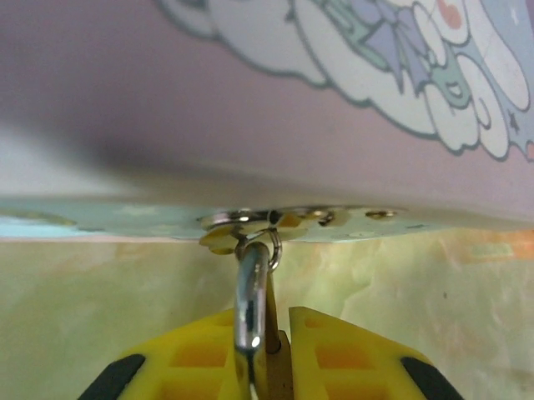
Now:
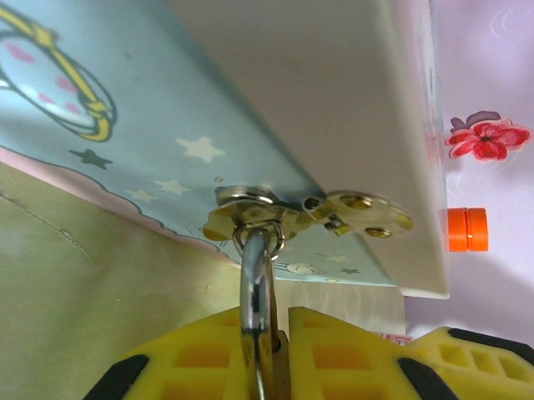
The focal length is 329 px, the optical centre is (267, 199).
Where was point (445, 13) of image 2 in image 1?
out of view
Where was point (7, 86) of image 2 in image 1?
out of view
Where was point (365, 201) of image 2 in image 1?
moved
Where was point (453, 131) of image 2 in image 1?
out of view
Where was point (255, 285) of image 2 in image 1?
moved
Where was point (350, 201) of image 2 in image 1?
moved
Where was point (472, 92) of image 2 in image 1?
out of view
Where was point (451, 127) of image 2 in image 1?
out of view
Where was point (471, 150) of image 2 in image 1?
out of view
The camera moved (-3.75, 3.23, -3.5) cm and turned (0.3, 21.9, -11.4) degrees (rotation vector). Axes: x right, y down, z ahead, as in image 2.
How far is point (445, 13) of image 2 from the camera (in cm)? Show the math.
Same point in image 1: out of view, so can't triangulate
Depth ≈ 58.9 cm
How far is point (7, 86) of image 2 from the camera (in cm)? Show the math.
Same point in image 1: out of view, so can't triangulate
Depth ≈ 4.5 cm
